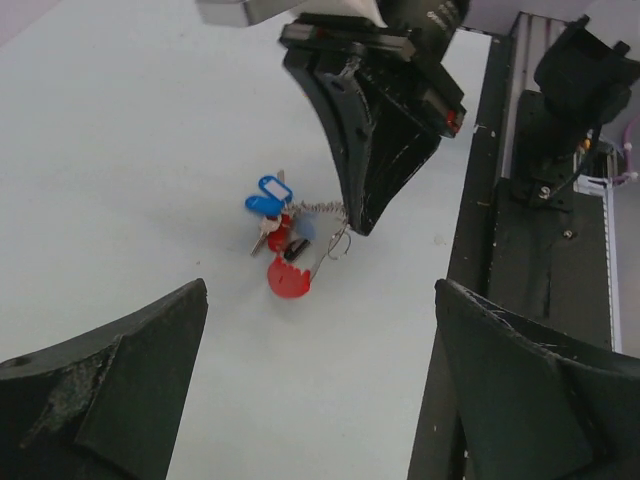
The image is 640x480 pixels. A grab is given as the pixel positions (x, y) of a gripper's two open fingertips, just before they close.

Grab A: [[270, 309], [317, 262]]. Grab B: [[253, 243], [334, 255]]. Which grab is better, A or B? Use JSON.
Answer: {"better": "A", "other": "misses"}

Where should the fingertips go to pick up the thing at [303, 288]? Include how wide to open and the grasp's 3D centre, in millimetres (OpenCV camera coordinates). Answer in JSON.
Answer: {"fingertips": [[251, 277], [327, 284]], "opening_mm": 77, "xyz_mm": [-34, 38, 392]}

